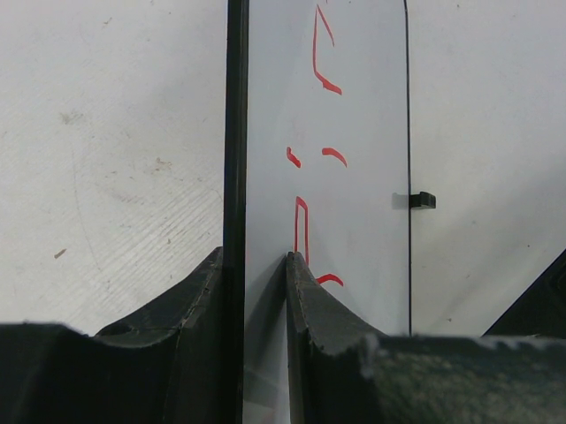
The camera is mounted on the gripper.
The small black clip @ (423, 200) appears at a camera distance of 15.5 inches.
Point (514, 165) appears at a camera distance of 16.9 inches.
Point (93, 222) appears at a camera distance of 13.9 inches.
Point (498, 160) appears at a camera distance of 16.8 inches.
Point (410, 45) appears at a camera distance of 16.6 inches.
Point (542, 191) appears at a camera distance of 17.0 inches.
